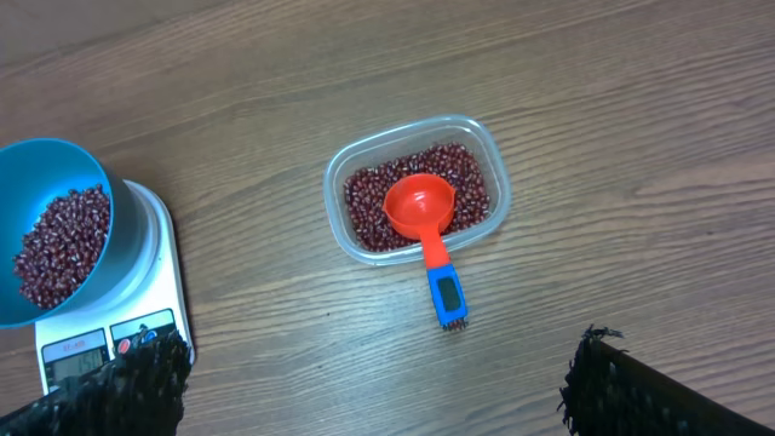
How far back from the lens is the orange scoop at (x=418, y=206)? Round it. Don't use digits.
Thirty-eight centimetres.

Distance from the jaw tips to the blue grip at (x=442, y=276) along the approach axis? Round it. Don't use digits.
Nineteen centimetres.

How far left or right should I steer the arm to line up with the orange scoop at (x=418, y=206)? Round it. Don't use digits.
Right: three centimetres.

Relative to the gripper, is the blue grip at (x=442, y=276) on the left?
Nope.

